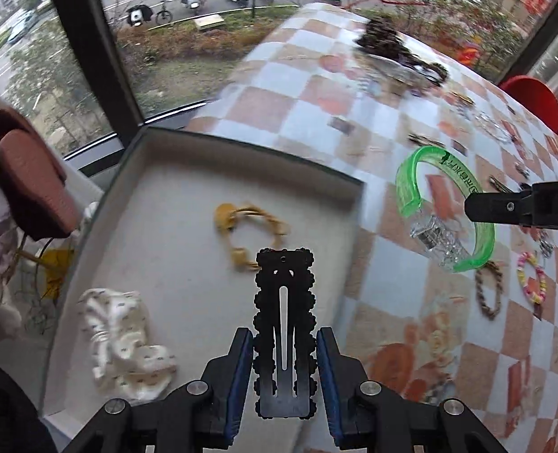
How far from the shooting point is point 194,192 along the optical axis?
0.244 meters

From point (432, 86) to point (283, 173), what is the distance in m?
0.342

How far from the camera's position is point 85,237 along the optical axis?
0.628 feet

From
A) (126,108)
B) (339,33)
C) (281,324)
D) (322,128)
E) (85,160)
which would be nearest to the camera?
(281,324)

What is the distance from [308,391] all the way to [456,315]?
20.7 cm

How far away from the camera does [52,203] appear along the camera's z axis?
0.344 meters

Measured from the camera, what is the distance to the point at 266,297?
0.120 m

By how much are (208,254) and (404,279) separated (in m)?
0.176

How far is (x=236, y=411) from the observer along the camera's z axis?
0.224ft

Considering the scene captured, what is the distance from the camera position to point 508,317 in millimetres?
224

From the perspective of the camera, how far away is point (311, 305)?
0.115 m

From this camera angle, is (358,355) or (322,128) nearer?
(358,355)

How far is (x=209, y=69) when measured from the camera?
1.409 m

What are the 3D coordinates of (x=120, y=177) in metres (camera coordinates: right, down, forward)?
(-0.141, -0.048, 0.218)

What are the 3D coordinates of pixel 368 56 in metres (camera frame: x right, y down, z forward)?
(0.135, -0.271, 0.357)

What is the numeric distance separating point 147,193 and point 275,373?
209 mm

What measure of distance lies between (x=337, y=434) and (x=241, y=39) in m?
2.067

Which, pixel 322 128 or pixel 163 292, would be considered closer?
pixel 163 292

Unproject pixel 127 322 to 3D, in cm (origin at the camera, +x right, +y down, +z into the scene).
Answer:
(-10.5, 6.3, 16.1)

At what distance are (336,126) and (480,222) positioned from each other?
0.659ft

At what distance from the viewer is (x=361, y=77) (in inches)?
13.66

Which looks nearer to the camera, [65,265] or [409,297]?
[409,297]

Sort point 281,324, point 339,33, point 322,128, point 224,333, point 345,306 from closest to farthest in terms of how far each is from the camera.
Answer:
1. point 281,324
2. point 224,333
3. point 345,306
4. point 322,128
5. point 339,33
